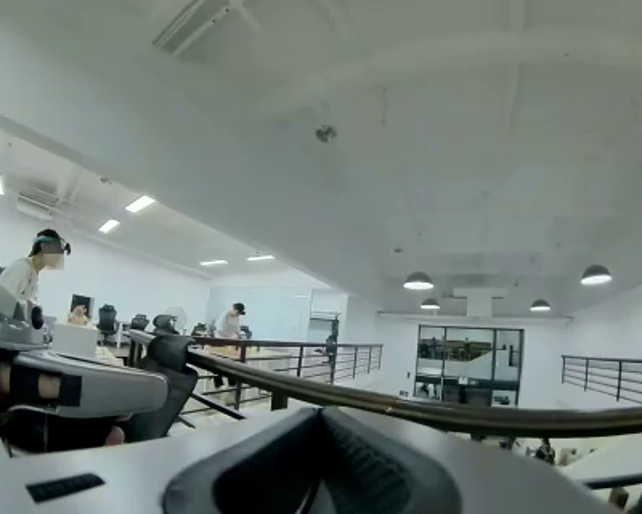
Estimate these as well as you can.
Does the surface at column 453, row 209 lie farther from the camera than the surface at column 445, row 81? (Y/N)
Y.
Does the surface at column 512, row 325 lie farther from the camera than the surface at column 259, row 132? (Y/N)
Y.
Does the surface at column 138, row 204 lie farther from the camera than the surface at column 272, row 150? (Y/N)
Y.
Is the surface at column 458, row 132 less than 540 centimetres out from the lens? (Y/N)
Y.
